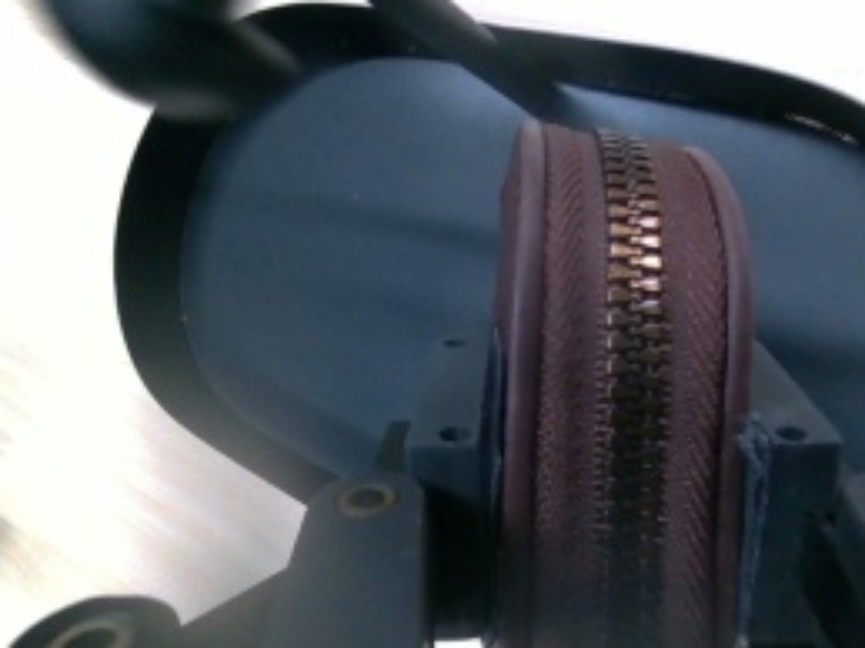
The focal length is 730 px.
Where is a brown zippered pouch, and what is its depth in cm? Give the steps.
Location: (622, 275)
Opposite edges: (506, 432), (733, 436)
Size in the image = sqrt((733 - 506)**2 + (436 - 432)**2) = 227 px
Physical size ~ 2.6 cm
Depth = focal length * physical size / size in the image = 730 * 2.6 / 227 = 8.4 cm
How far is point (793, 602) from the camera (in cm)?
8.2
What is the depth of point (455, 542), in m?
0.081
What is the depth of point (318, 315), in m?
0.264
